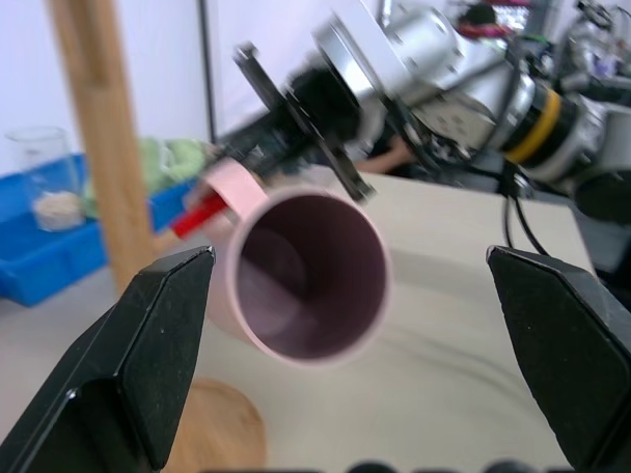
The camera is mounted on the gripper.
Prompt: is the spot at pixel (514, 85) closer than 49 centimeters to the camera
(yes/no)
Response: Yes.

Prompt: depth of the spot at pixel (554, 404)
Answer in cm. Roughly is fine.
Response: 8 centimeters.

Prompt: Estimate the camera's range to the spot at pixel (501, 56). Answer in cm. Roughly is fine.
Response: 27 centimeters.

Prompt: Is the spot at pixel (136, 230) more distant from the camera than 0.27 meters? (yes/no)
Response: No.

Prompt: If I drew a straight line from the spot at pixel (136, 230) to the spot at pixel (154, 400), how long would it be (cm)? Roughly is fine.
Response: 13 centimeters.

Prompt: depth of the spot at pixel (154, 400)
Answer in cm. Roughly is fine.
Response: 7 centimeters.

